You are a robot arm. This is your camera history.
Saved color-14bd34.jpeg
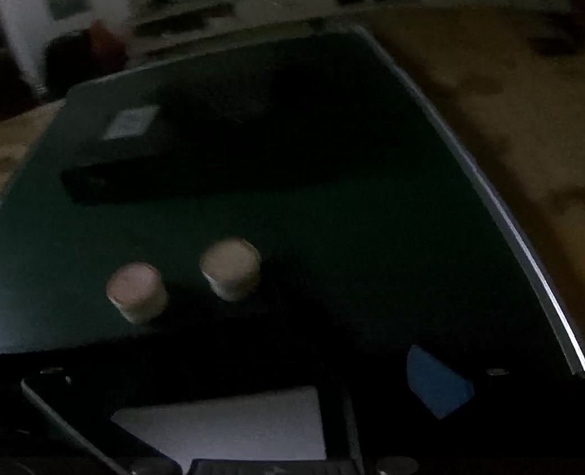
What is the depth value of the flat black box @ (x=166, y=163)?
about 37.3 cm
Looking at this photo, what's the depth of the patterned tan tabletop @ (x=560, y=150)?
about 39.6 cm
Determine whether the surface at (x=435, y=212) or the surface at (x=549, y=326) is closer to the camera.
the surface at (x=549, y=326)
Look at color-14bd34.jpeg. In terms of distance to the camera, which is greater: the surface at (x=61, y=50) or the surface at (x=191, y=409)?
the surface at (x=61, y=50)
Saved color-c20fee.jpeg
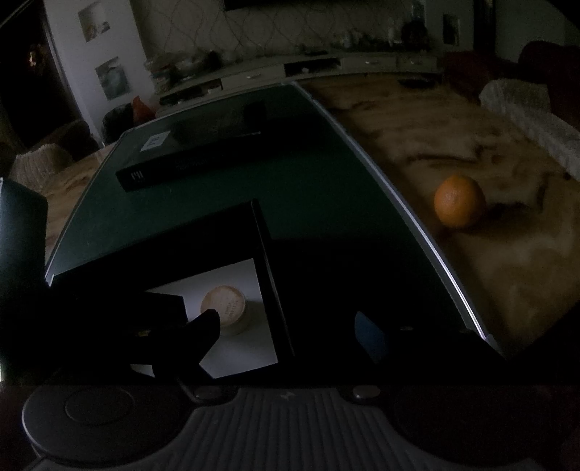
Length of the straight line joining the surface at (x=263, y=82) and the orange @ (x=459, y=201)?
about 184.1 cm
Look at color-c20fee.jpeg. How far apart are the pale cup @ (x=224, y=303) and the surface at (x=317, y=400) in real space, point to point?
about 17.4 cm
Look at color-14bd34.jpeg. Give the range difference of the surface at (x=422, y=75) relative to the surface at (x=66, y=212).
about 14.4 cm
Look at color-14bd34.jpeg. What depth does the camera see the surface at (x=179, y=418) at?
about 23.2 cm
